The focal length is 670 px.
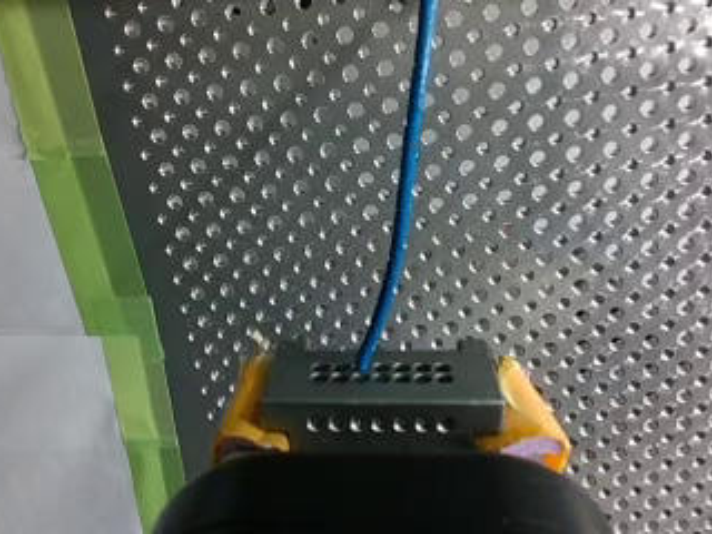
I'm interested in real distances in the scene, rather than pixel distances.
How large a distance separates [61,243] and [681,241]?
38.3cm

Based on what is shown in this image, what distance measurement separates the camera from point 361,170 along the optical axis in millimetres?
397

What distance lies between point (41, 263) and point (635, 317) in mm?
379

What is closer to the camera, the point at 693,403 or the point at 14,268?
the point at 693,403

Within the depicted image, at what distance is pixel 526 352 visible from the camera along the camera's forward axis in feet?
1.38

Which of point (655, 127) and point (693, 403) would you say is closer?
point (655, 127)

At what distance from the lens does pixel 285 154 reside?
1.312ft

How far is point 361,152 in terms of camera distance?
394 mm

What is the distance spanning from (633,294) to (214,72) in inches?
11.07

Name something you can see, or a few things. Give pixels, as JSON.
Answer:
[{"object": "blue cable", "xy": [403, 201]}, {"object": "black connector", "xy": [383, 394]}]

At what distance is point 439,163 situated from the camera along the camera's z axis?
39.0cm

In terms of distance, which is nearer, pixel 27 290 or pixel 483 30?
pixel 483 30

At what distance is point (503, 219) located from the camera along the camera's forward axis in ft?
1.30

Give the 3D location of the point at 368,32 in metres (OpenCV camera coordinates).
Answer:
(0.007, -0.129, 0.373)

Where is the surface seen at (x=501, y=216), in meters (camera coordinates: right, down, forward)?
(0.086, -0.030, 0.396)

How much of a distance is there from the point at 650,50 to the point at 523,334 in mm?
177

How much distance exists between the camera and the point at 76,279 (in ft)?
1.46

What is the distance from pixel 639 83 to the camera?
36.4 centimetres
